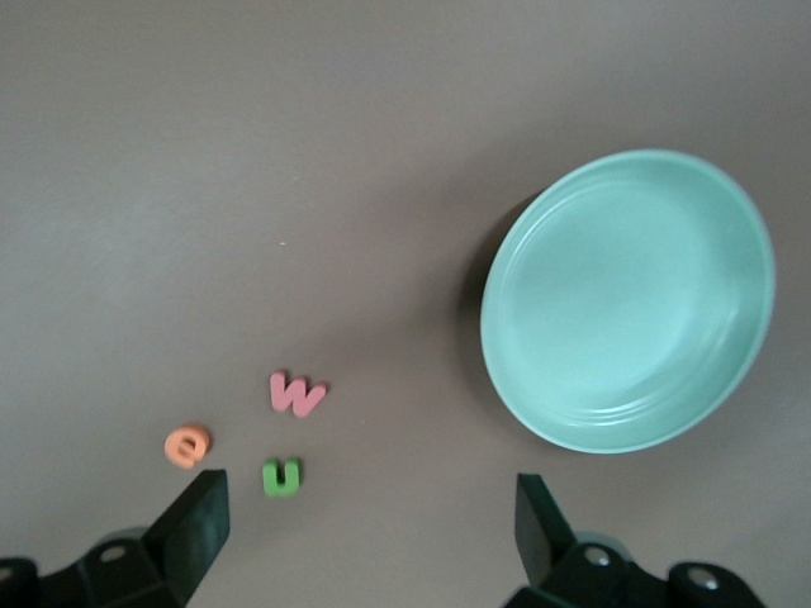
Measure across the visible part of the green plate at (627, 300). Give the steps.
Real size ≈ 20.0 cm
Opposite edges: (514, 415), (741, 188)
Apparent size = sqrt((741 - 514)^2 + (415 - 188)^2) = 321 px
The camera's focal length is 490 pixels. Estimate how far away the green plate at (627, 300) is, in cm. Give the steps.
Distance = focal length * real size / apparent size = 490 * 20.0 / 321 = 30.5 cm
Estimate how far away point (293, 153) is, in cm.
29.0
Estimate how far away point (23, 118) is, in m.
0.269
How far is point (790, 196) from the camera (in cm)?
33.5
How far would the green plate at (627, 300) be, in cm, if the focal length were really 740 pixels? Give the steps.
Distance = focal length * real size / apparent size = 740 * 20.0 / 321 = 46.1 cm
